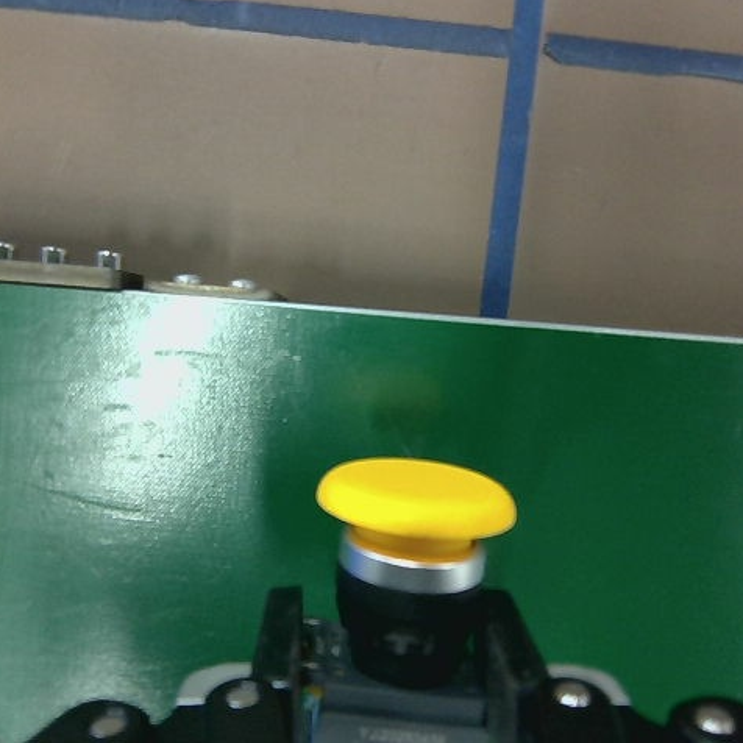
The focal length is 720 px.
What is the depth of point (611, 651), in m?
0.20
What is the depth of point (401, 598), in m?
0.14
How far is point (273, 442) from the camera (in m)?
0.19
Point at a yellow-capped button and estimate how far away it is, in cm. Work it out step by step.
Position in the image: (417, 509)
Edges: (318, 497), (515, 522)
Apparent size = sqrt((515 - 318)**2 + (522 - 497)**2) = 199 px
True size ~ 4.0 cm
Depth = focal length * true size / apparent size = 720 * 4.0 / 199 = 14.5 cm
